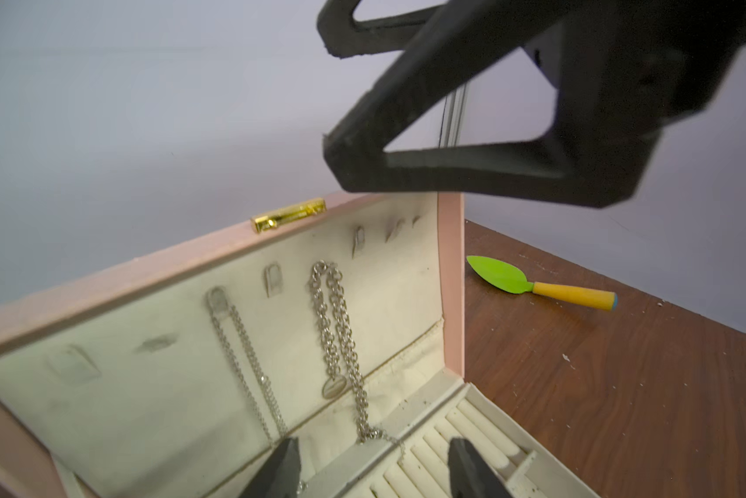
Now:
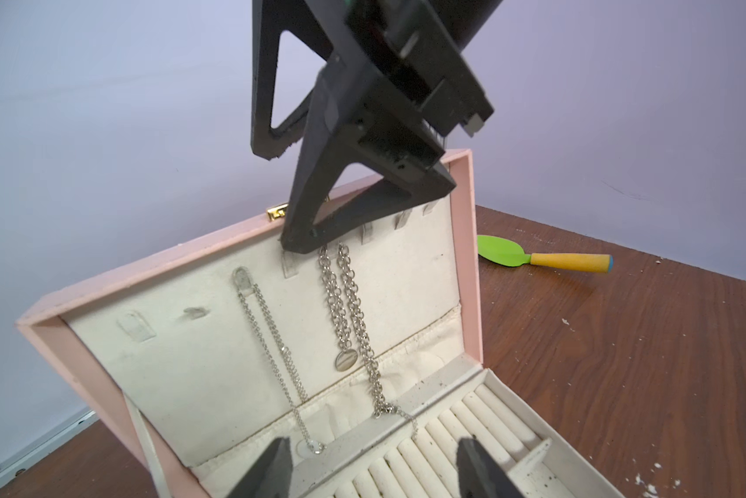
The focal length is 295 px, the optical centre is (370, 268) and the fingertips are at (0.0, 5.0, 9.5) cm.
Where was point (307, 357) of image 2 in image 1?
[289, 386]
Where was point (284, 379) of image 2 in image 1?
[262, 413]
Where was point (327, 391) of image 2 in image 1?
[309, 422]
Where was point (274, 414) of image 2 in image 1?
[249, 454]
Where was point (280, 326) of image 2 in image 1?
[260, 352]
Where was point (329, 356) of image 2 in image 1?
[315, 384]
